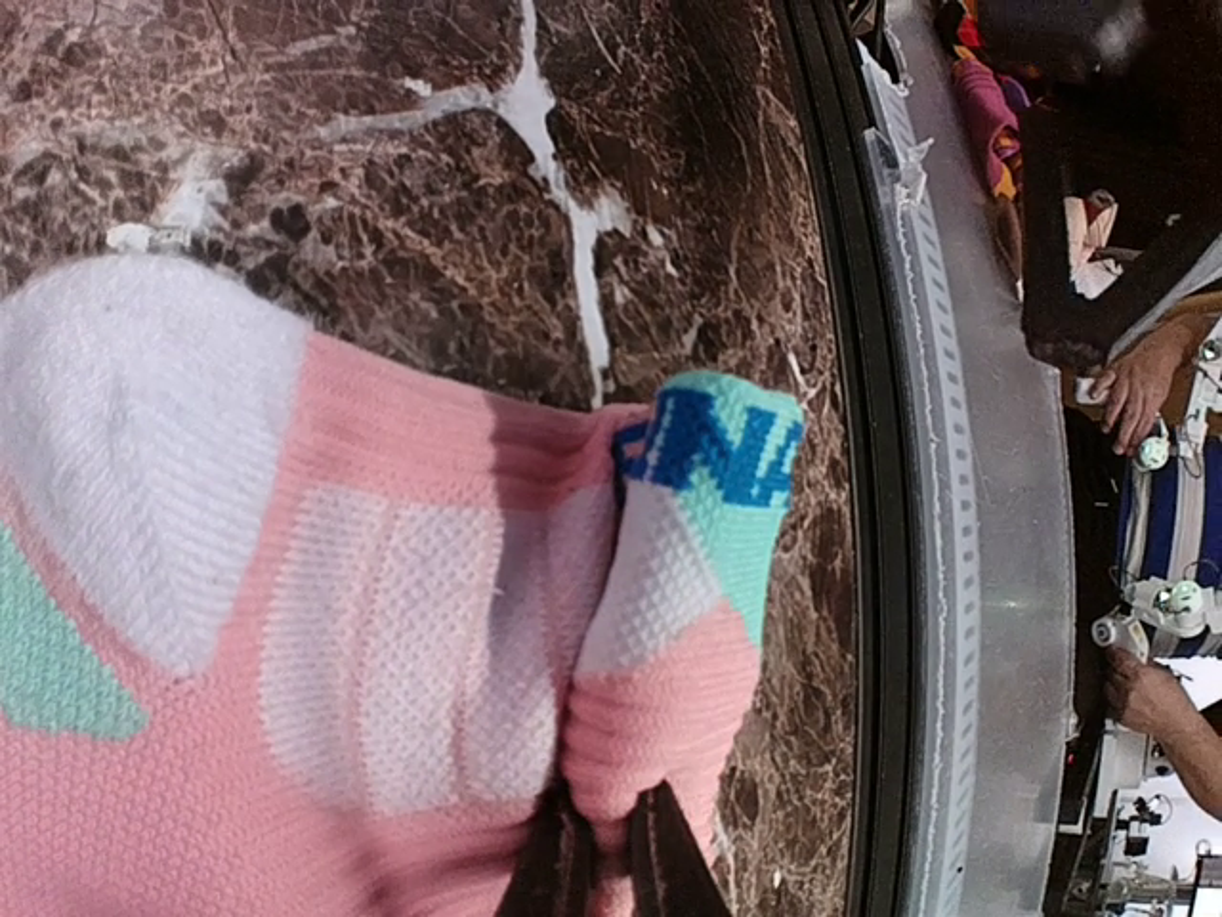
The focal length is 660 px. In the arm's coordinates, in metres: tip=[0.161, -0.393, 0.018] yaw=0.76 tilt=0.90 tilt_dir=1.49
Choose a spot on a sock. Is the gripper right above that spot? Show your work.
Sock: pixel (669, 667)
Going straight down, the gripper lands at: (566, 791)
Error right in the image ≈ -0.006 m, after correcting for the viewing angle (in raw pixels, the point is right of the landing spot)
Error up in the image ≈ 0.027 m
Image right, in the arm's axes = (cos(yaw), sin(yaw)) = (cos(0.76), sin(0.76)) = (0.725, 0.689)
Image up, in the arm's axes = (-sin(yaw), cos(yaw)) = (-0.689, 0.725)
Move = error right * image right + error up * image up = -0.006 * (0.725, 0.689) + 0.027 * (-0.689, 0.725) = (-0.023, 0.015) m
Goal = tip + move = (0.161, -0.393) + (-0.023, 0.015) = (0.138, -0.378) m
Distance to move = sqrt((-0.023)^2 + 0.015^2) = 0.027 m
Lined up (within 0.02 m)? 0.027 >= 0.02, so no
